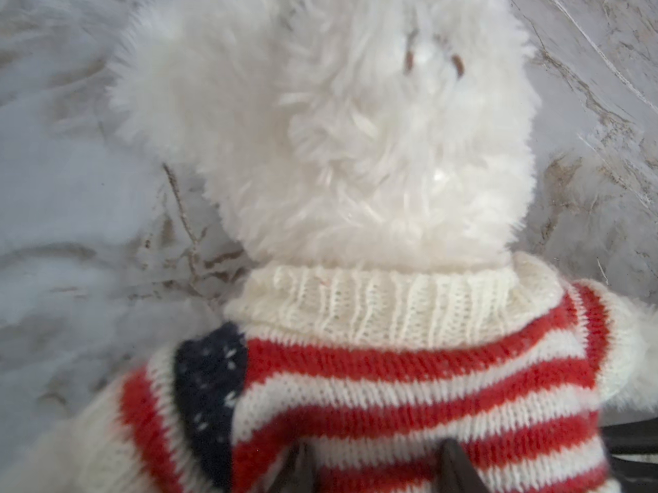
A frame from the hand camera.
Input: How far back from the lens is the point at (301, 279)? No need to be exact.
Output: about 3 inches
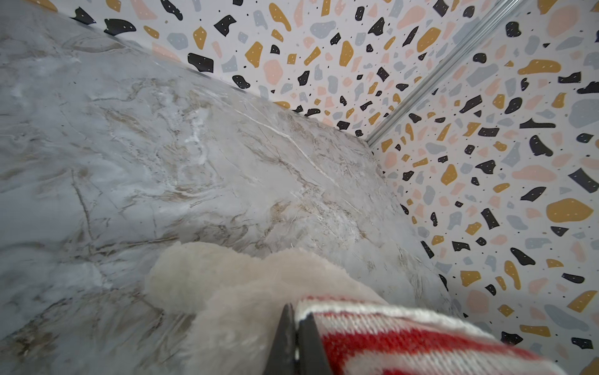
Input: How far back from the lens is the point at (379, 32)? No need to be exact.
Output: about 22 inches
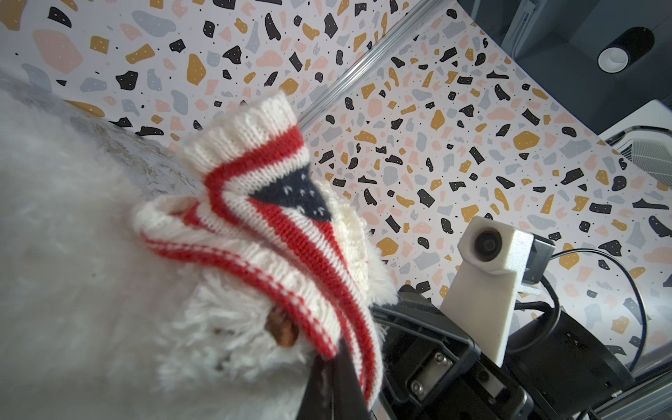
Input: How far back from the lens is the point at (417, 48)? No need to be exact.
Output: about 31 inches
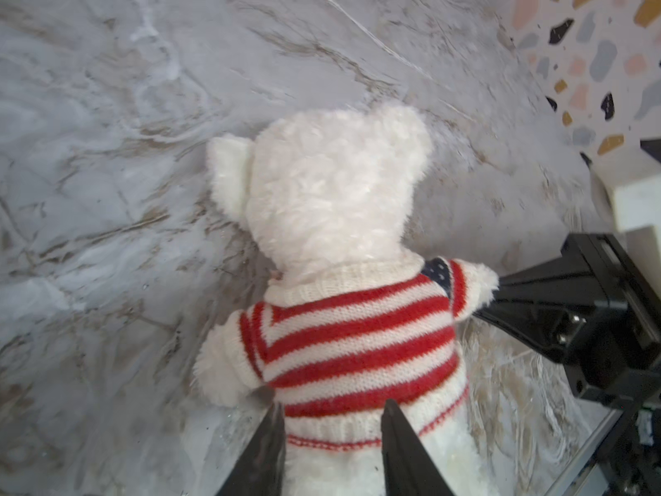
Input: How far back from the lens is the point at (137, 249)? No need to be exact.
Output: about 8 inches
